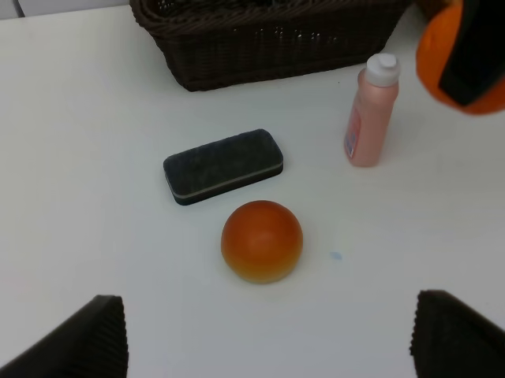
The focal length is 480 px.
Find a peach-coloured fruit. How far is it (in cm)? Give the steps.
Pixel: (262, 240)
Endpoints: (261, 200), (261, 283)
Size in pixels = 283 - 200 = 83 px
Physical size ≈ 6.8 cm
Depth = focal length * physical size / size in pixels = 480 * 6.8 / 83 = 39.3 cm
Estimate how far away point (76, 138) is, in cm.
49.6
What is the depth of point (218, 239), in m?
0.43
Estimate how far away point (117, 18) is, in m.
0.63
